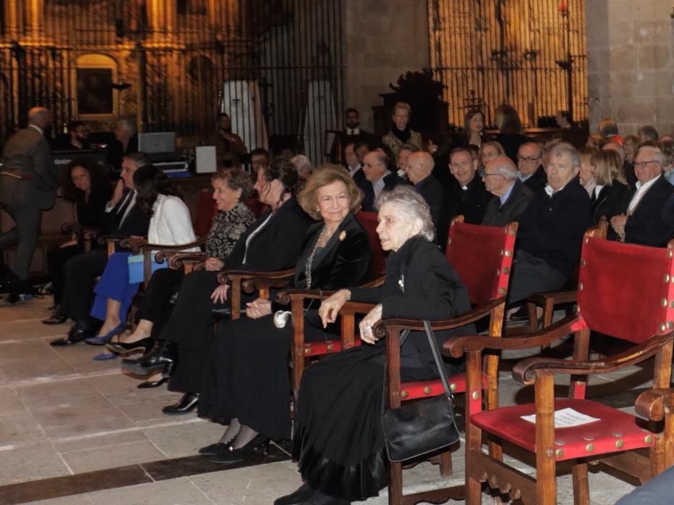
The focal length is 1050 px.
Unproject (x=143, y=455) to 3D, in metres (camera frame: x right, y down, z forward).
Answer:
(-0.79, 0.83, 4.31)

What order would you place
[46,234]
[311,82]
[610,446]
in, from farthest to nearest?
[311,82], [46,234], [610,446]

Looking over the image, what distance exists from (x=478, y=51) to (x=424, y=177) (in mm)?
11795

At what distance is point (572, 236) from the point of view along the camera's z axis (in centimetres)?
535

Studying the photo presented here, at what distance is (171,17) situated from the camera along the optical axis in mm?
18373

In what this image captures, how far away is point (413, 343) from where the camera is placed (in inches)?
143

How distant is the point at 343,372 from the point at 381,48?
11916mm

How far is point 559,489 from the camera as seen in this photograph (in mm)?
3693

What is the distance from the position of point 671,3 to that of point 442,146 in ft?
10.6

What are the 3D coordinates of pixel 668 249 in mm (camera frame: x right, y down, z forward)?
(981, -9, 3125)

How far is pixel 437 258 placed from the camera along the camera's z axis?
3628 mm

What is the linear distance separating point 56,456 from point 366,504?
144 centimetres

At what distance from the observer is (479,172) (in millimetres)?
6875

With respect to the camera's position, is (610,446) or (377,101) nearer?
(610,446)

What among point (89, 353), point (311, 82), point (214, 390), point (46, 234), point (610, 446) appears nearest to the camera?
point (610, 446)

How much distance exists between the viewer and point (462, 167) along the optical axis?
21.2 feet

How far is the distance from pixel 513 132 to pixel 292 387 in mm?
4818

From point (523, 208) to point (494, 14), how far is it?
43.2 feet

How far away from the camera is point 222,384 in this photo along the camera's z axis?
430 centimetres

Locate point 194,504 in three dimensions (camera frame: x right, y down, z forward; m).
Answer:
(-0.50, 0.88, 3.68)

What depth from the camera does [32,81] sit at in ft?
50.8

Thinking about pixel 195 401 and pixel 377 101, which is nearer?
pixel 195 401

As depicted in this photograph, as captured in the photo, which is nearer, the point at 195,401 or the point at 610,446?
the point at 610,446
